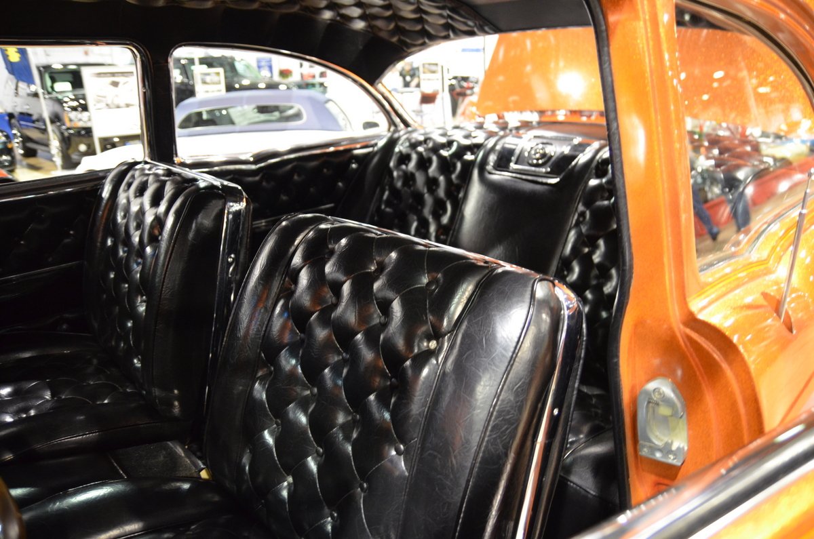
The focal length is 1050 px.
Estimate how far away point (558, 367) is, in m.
1.620
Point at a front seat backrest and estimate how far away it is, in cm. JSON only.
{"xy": [165, 276], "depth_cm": 219.2}
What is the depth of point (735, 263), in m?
1.804
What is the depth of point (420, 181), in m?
2.926
